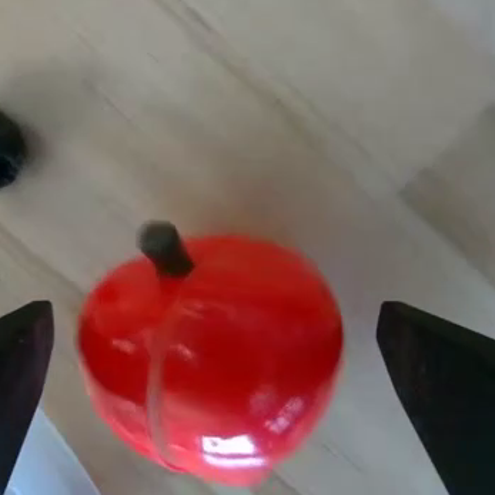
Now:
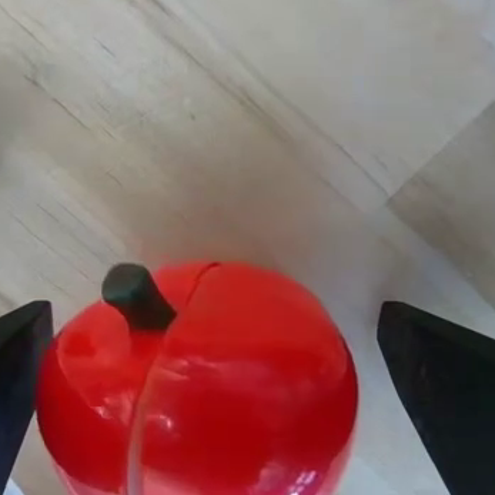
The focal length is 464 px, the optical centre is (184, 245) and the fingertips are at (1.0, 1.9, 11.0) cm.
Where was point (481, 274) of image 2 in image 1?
[484, 258]
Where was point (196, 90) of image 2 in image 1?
[229, 94]
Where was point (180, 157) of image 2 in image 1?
[214, 150]
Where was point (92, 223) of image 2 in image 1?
[134, 206]
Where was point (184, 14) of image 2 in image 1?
[221, 30]
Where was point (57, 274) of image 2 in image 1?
[102, 252]
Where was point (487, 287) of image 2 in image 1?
[489, 270]
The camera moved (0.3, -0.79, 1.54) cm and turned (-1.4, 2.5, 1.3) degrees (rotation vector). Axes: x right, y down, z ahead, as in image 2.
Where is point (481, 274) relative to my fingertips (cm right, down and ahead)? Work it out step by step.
Same point in image 1: (484, 258)
Lens distortion: small
Without the rotation = (484, 258) rotated by (1.4, -2.5, -1.3) degrees = (456, 240)
Disparity in y = 240 - 274 = -34 px
Pixels from centre = 240 - 245 = -5 px
Depth = (focal length * move down - pixels from centre * move ahead) / disparity = (464 * (-0.79) - (-5) * 1.54) / (-34) = (-366.56 - (-7.7)) / (-34) = -358.86 / (-34) = 10.6 cm
Right of the camera = (x - centre x) * depth / focal length = (481 - 184) * 10.6 / 464 = 6.8 cm
Down from the camera = (y - centre y) * depth / focal length = (274 - 245) * 10.6 / 464 = 0.7 cm
From the fingertips = (right, down, depth) - fingertips = (6.8, 0.7, 10.6) - (1.0, 1.9, 11.0) = (5.8, -1.2, -0.4) cm
Would the fingertips close on that exact spot? no
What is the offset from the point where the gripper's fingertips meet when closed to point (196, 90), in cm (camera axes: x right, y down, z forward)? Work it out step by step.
Same point in image 1: (229, 94)
Lens distortion: small
Without the rotation = (229, 94) rotated by (1.4, -2.5, -1.3) degrees = (205, 81)
Disparity in x = 205 - 196 = 9 px, too small to triangulate
Depth by eye ~ 10.5 cm
Right of the camera = (x - centre x) * depth / focal length = (196 - 184) * 10.5 / 464 = 0.3 cm
Down from the camera = (y - centre y) * depth / focal length = (90 - 245) * 10.5 / 464 = -3.5 cm
From the fingertips = (right, down, depth) - fingertips = (0.3, -3.5, 10.5) - (1.0, 1.9, 11.0) = (-0.7, -5.4, -0.5) cm
Would the fingertips close on that exact spot? no
